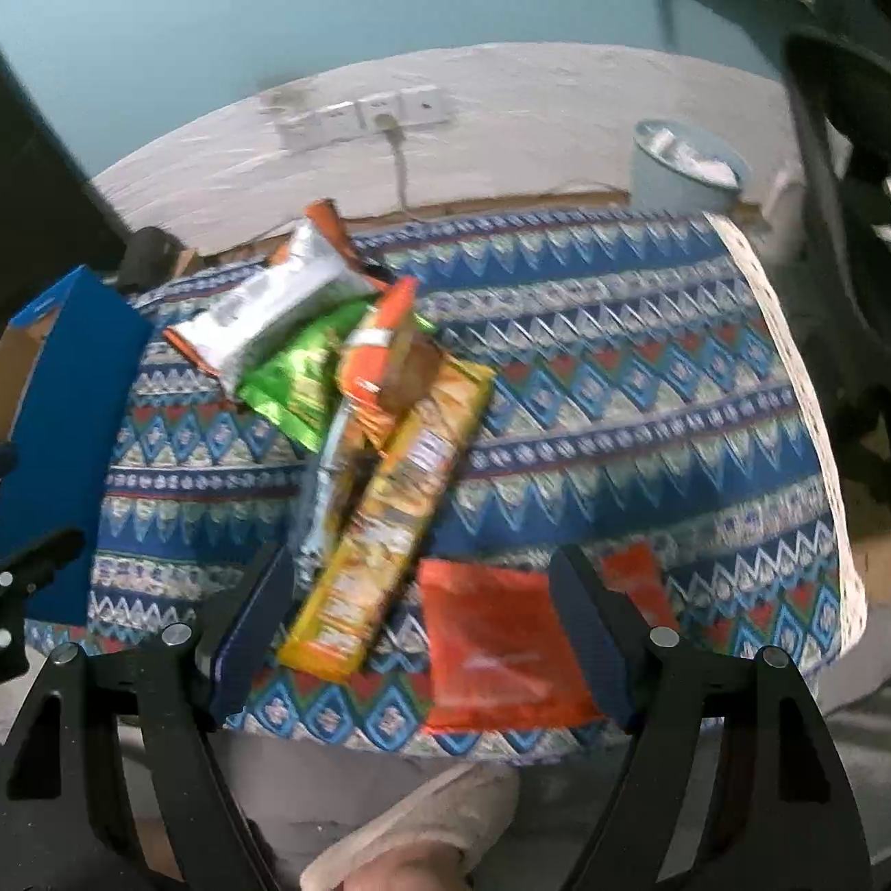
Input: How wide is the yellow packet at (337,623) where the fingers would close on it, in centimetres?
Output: About 4.2 cm
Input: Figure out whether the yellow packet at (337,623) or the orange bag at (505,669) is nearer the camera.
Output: The orange bag
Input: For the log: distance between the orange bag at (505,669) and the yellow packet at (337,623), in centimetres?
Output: About 9.7 cm
